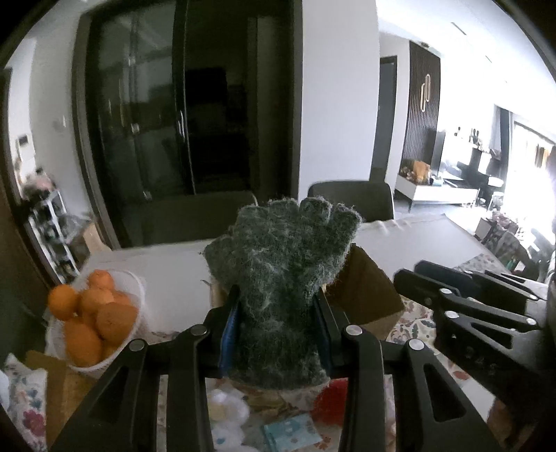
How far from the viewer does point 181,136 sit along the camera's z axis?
118.2cm

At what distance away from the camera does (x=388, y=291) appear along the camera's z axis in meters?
0.26

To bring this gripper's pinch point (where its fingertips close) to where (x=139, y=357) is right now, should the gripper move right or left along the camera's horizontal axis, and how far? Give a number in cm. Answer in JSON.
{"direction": "left", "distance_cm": 5.0}

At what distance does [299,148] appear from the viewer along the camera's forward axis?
4.310 feet

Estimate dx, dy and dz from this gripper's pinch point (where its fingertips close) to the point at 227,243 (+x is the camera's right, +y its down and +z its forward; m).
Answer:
(-0.030, -0.030, 0.000)

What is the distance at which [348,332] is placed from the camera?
0.08 meters

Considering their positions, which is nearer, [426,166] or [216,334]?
[216,334]

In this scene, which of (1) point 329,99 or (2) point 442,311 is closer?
(2) point 442,311

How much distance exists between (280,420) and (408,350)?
0.28m

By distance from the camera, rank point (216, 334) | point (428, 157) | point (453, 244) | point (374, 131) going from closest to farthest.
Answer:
1. point (216, 334)
2. point (453, 244)
3. point (374, 131)
4. point (428, 157)

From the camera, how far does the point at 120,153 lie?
1130 millimetres

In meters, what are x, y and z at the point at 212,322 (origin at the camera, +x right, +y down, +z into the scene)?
(-0.027, 0.038, 0.085)

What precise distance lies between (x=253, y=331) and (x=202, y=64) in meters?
1.56

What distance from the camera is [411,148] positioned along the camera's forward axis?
2269 mm

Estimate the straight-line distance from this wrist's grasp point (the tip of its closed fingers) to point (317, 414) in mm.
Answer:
220

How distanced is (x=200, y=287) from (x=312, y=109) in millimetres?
1238

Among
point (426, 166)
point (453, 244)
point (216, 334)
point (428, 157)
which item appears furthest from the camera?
point (428, 157)

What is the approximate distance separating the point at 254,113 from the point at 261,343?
60.38 inches

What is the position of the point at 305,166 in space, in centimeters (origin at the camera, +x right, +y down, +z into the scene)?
(20.4, -47.9, 138.9)

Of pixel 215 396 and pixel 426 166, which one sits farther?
pixel 426 166

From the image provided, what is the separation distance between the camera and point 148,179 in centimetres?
129.3

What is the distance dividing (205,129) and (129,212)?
34.10 inches

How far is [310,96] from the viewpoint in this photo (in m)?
1.12

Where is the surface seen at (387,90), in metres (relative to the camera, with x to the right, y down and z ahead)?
(1.485, -1.944, 2.057)

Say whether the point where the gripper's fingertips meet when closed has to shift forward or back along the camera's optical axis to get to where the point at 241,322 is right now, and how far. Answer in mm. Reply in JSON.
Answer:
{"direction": "back", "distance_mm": 32}

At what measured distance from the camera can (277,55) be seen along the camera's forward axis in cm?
108.8

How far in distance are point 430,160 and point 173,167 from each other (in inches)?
127.85
